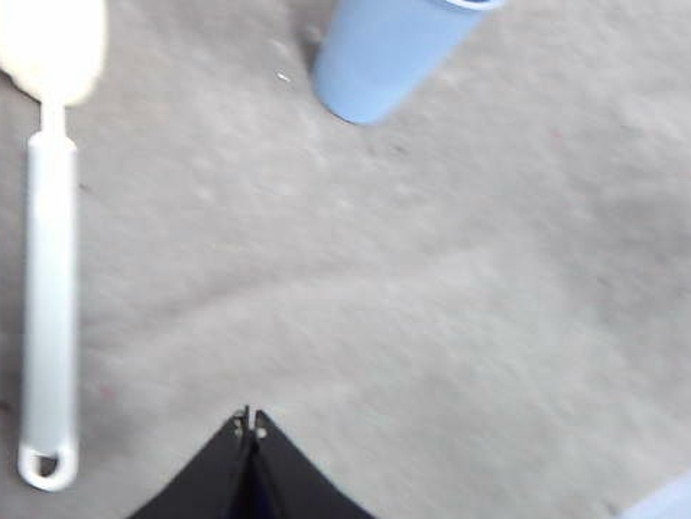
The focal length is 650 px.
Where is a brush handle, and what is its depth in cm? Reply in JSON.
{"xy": [51, 321], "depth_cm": 28.8}
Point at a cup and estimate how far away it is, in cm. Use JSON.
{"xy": [409, 6], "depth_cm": 34.2}
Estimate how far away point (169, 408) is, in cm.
29.7
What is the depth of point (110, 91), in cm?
37.4
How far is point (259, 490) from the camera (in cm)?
10.6
